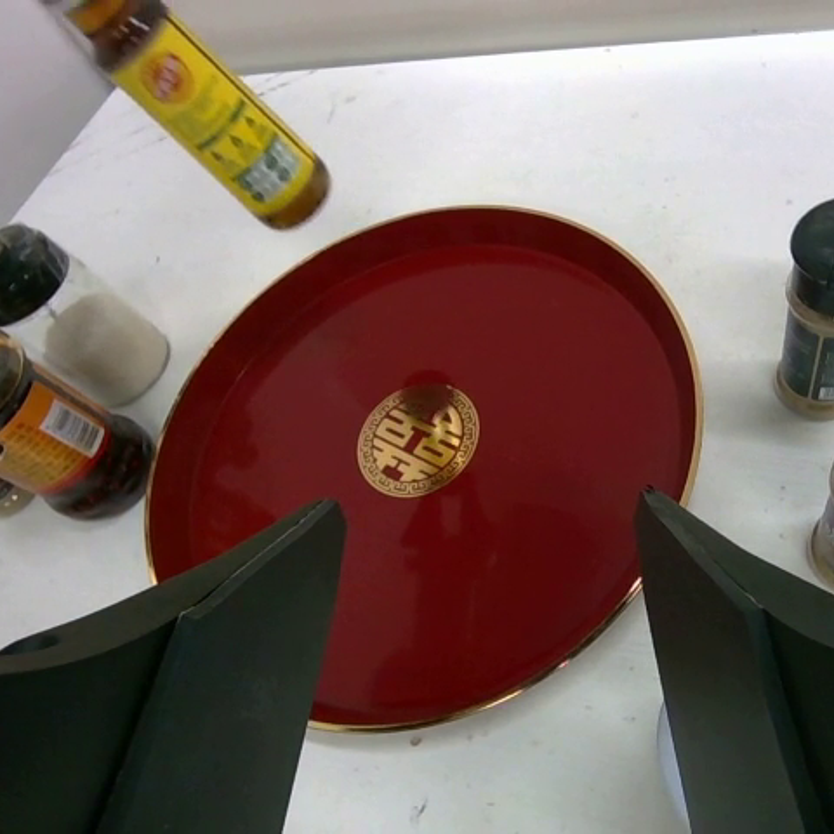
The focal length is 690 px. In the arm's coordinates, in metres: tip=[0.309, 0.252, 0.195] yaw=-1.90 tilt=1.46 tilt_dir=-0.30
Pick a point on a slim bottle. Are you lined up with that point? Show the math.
Slim bottle: at (146, 51)
Going straight down, the gripper lands at: (608, 684)
Offset right in the image: about -0.133 m
Offset up in the image: about 0.203 m
Image right, in the arm's axes = (cos(yaw), sin(yaw)) = (cos(-1.90), sin(-1.90)) = (-0.323, -0.946)
Image up, in the arm's axes = (-sin(yaw), cos(yaw)) = (0.946, -0.323)
Move = offset right * image right + offset up * image up = -0.133 * (-0.323, -0.946) + 0.203 * (0.946, -0.323) = (0.235, 0.060) m
New position = tip + move = (0.309, 0.252) + (0.235, 0.060) = (0.544, 0.312) m
Distance to move = sqrt(0.235^2 + 0.060^2) = 0.243 m
Lined up (within 0.02 m)? 0.243 >= 0.02, so no
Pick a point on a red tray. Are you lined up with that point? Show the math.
Red tray: at (469, 374)
Going straight down, the gripper lands at: (608, 684)
Offset right in the image: about -0.062 m
Offset up in the image: about 0.169 m
Image right, in the arm's axes = (cos(yaw), sin(yaw)) = (cos(-1.90), sin(-1.90)) = (-0.323, -0.946)
Image up, in the arm's axes = (-sin(yaw), cos(yaw)) = (0.946, -0.323)
Move = offset right * image right + offset up * image up = -0.062 * (-0.323, -0.946) + 0.169 * (0.946, -0.323) = (0.180, 0.004) m
New position = tip + move = (0.309, 0.252) + (0.180, 0.004) = (0.489, 0.256) m
Distance to move = sqrt(0.180^2 + 0.004^2) = 0.180 m
Lined up (within 0.02 m)? 0.180 >= 0.02, so no
